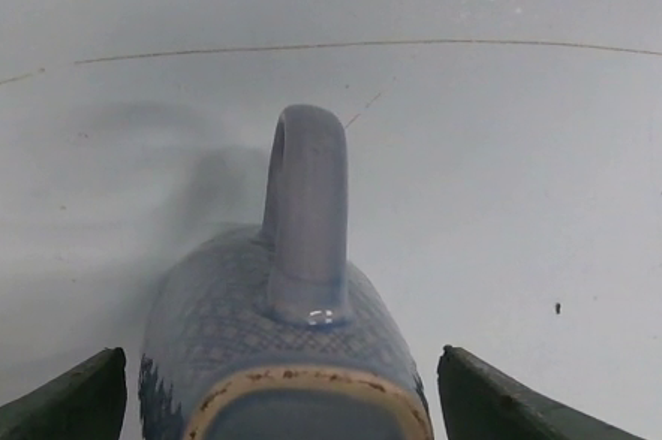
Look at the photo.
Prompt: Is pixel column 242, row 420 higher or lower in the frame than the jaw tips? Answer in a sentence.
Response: In the frame, pixel column 242, row 420 appears lower than the jaw tips.

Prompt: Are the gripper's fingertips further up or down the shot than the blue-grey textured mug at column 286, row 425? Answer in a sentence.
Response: The gripper's fingertips are further up in the shot.

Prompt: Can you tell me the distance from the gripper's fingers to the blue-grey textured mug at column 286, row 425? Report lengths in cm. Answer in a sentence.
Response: The gap from the gripper tips to the blue-grey textured mug at column 286, row 425 is around 6.0cm.

